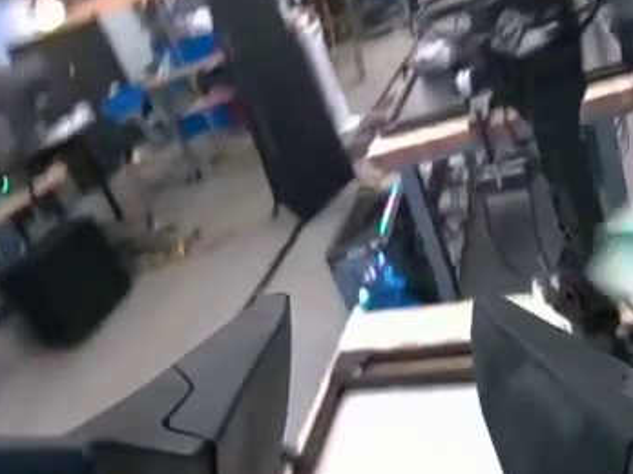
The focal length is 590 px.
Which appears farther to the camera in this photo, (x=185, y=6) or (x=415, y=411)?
(x=185, y=6)

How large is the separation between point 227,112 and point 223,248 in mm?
2002

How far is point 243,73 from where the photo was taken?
137.52 inches

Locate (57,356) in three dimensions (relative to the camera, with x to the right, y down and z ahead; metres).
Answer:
(-1.557, 0.717, 3.609)

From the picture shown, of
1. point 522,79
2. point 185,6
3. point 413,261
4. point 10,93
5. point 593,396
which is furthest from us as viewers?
point 185,6

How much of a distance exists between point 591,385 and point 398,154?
70.87 inches

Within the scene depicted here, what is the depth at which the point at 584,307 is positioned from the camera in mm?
721

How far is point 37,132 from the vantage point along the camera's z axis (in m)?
4.41

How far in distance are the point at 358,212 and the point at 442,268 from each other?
1.583 ft

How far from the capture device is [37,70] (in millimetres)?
4449

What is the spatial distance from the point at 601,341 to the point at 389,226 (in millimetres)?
1424

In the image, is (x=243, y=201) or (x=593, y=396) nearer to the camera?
(x=593, y=396)

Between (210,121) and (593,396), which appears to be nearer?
(593,396)

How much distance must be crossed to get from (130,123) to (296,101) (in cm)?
246.3

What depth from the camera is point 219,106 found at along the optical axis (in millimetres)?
5606

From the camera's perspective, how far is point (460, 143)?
69.64 inches

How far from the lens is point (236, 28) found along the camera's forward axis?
3.40 m

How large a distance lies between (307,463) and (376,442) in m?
0.10

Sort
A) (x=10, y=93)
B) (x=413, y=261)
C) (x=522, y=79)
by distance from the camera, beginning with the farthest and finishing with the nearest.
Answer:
(x=10, y=93) > (x=413, y=261) > (x=522, y=79)

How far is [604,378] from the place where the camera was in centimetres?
7.1

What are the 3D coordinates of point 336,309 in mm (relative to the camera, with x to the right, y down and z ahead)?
(99, 348, 2880)

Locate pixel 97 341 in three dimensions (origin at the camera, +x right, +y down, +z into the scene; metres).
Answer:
(-1.305, 0.625, 3.578)

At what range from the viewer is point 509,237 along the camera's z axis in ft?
7.67
